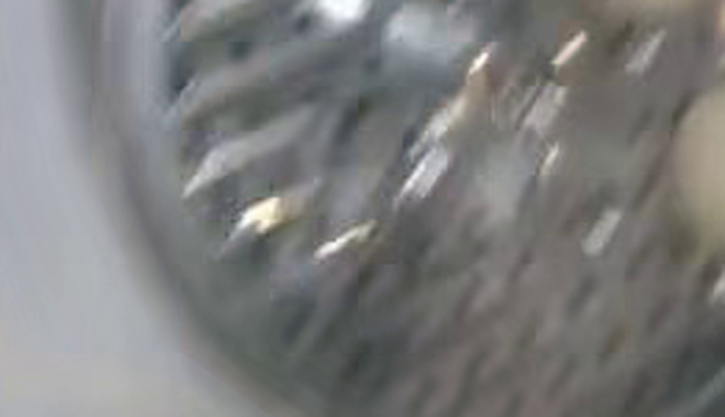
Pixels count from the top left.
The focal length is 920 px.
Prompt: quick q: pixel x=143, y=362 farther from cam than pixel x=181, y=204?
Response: yes

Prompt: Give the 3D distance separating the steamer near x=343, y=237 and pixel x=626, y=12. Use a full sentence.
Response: As the crow flies, the steamer near x=343, y=237 to pixel x=626, y=12 is 14.4 cm.

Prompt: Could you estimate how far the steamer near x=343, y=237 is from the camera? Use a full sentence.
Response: Looking through the camera, the steamer near x=343, y=237 is about 33.6 cm away.

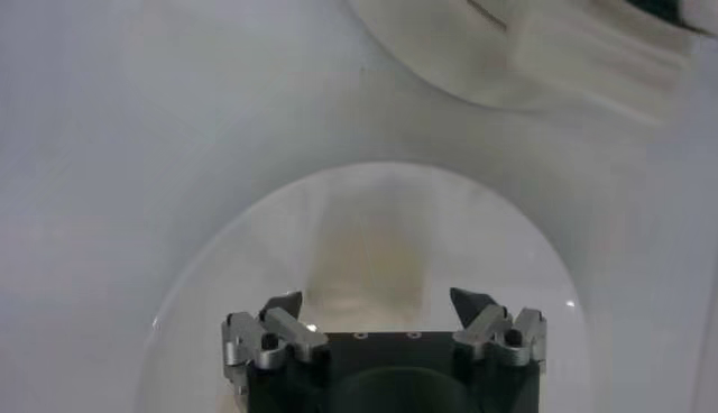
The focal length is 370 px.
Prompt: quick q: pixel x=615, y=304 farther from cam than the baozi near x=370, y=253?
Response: yes

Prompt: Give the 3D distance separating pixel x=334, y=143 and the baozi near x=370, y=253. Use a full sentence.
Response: As the crow flies, pixel x=334, y=143 to the baozi near x=370, y=253 is 8.0 cm.

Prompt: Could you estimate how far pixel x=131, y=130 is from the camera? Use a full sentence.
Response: Looking through the camera, pixel x=131, y=130 is about 23.3 cm away.

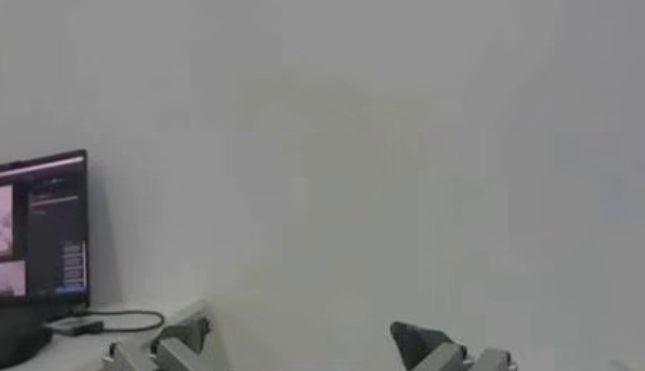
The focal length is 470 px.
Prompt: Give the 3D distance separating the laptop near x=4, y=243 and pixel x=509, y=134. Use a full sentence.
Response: As the crow flies, the laptop near x=4, y=243 to pixel x=509, y=134 is 77.2 cm.

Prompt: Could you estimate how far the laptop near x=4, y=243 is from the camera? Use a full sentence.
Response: Looking through the camera, the laptop near x=4, y=243 is about 70.6 cm away.

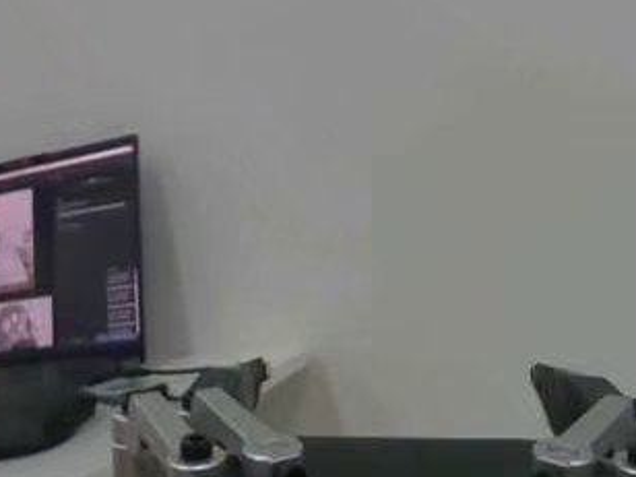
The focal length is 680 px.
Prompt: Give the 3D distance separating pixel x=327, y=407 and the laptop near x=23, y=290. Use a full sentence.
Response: As the crow flies, pixel x=327, y=407 to the laptop near x=23, y=290 is 37.1 cm.

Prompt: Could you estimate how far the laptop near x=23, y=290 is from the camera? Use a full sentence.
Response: Looking through the camera, the laptop near x=23, y=290 is about 79.5 cm away.

